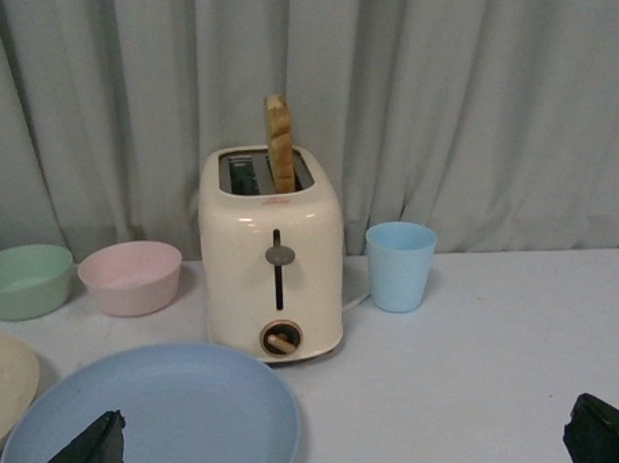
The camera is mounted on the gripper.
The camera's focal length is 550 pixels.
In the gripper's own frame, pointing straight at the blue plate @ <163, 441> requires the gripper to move down.
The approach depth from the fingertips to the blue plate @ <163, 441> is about 24.8 centimetres.
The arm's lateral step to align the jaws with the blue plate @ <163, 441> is 10.4 centimetres left.
